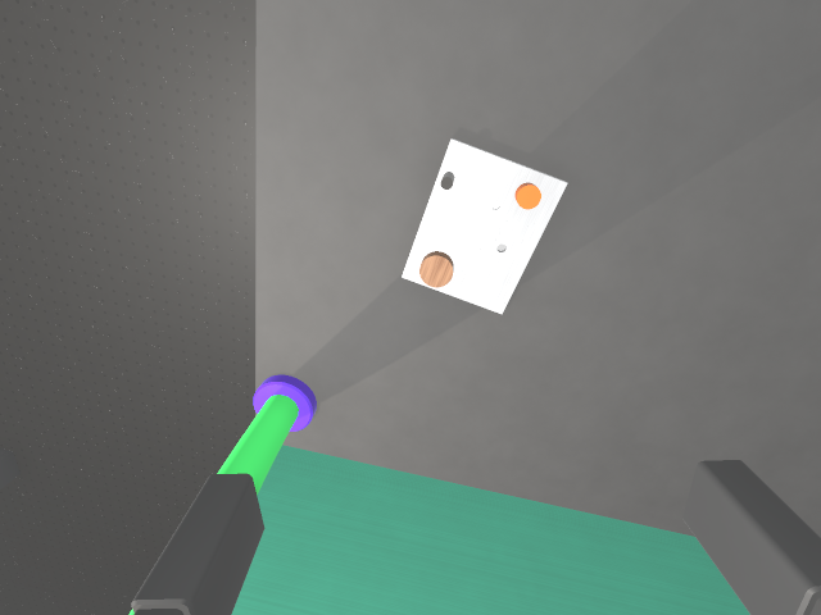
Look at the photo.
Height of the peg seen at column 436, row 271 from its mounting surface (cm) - 1.6 centimetres
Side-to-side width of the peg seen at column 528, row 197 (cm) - 2.4 centimetres
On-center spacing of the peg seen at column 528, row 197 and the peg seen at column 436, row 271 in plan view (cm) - 12.5 centimetres
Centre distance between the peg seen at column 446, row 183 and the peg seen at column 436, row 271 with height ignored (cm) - 10.1 centimetres
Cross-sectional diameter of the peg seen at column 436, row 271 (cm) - 3.8 centimetres
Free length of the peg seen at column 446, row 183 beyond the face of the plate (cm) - 4.4 centimetres
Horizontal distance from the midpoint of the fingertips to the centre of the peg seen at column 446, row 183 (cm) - 3.1 centimetres
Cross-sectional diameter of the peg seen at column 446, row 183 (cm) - 1.2 centimetres
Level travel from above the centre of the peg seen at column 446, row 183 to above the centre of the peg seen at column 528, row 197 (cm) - 8.4 centimetres
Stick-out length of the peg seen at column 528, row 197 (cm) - 1.7 centimetres
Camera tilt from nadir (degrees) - 26°
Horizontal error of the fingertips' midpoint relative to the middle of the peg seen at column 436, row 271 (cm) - 8.7 centimetres
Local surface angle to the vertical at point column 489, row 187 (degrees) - 90°
